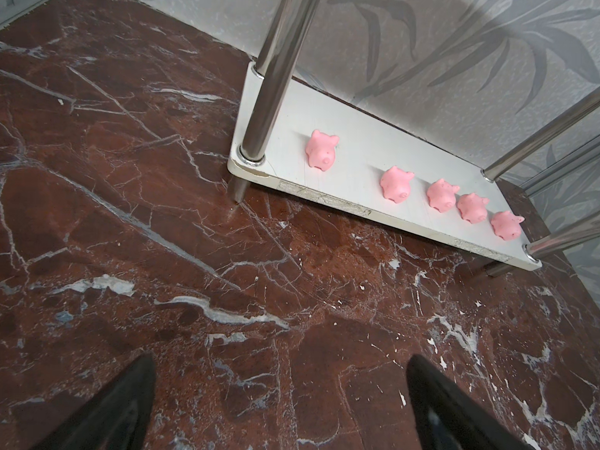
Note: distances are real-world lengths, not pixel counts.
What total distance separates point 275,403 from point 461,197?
0.366 meters

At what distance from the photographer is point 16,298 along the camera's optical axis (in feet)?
0.579

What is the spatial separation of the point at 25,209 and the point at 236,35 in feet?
1.547

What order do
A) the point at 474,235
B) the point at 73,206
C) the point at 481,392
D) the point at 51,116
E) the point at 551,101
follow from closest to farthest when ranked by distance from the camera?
the point at 73,206
the point at 51,116
the point at 481,392
the point at 474,235
the point at 551,101

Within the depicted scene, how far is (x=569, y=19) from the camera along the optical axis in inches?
20.12

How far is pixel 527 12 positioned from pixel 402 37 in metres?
0.216

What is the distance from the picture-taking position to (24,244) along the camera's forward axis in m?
0.194

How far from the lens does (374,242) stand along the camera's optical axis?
0.384 meters

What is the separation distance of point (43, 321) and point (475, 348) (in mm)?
473

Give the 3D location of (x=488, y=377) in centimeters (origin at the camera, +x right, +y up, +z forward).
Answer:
(24.1, -18.3, 34.9)

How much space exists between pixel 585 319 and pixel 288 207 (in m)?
0.638

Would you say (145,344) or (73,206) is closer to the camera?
(145,344)

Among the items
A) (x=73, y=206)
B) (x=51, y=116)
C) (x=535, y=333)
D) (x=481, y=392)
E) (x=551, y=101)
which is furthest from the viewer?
(x=551, y=101)

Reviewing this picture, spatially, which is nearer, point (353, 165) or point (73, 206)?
point (73, 206)

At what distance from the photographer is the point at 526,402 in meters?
0.357

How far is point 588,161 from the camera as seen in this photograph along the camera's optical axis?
0.717 metres

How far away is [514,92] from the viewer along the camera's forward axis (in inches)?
24.13

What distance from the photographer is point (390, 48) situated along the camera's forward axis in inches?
21.24

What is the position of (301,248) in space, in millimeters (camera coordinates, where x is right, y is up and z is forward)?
(1, -27, 319)

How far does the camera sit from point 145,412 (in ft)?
0.281

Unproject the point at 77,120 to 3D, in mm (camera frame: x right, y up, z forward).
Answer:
(-246, 108, 268)

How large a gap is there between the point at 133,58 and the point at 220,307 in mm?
358
